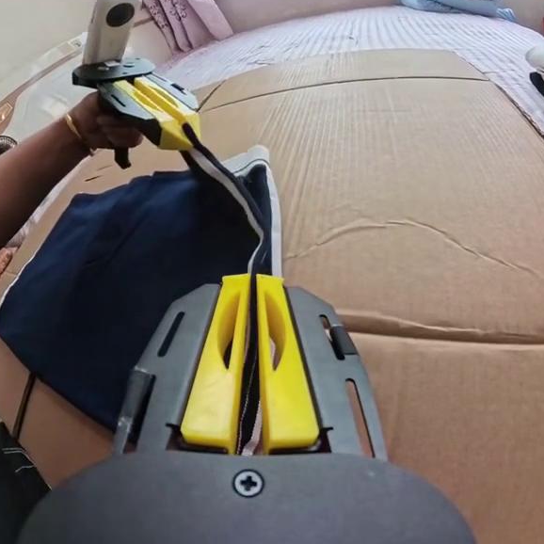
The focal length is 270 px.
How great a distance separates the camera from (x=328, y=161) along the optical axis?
0.505 m

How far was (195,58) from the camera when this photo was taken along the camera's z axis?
2321 mm

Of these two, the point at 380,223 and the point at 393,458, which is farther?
the point at 380,223

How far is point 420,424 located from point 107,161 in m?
1.434

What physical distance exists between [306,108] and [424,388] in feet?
2.400

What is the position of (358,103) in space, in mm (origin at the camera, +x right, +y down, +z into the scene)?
(237, -452, 618)

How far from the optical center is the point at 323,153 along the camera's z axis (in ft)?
1.727

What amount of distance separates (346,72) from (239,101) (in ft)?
1.337

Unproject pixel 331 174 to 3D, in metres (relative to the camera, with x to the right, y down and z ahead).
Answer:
(0.114, -0.184, 0.480)

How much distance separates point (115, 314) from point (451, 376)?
0.515 metres

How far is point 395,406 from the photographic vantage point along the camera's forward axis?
0.807ft

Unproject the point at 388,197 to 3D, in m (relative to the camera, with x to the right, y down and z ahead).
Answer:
(0.192, -0.123, 0.407)

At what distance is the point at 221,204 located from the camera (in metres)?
0.464

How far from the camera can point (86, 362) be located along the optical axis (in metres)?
0.388

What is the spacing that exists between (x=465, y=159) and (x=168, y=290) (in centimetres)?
58.4

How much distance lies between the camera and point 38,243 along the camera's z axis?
870 mm

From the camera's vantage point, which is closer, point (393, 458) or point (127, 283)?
point (393, 458)

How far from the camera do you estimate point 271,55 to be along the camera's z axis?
1.434 meters

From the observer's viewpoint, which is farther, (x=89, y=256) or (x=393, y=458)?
(x=89, y=256)

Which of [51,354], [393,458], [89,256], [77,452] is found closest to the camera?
[393,458]

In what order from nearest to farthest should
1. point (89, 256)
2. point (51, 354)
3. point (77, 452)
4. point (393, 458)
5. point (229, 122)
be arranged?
1. point (393, 458)
2. point (77, 452)
3. point (51, 354)
4. point (89, 256)
5. point (229, 122)

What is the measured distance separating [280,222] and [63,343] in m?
0.497

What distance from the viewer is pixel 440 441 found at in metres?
0.209
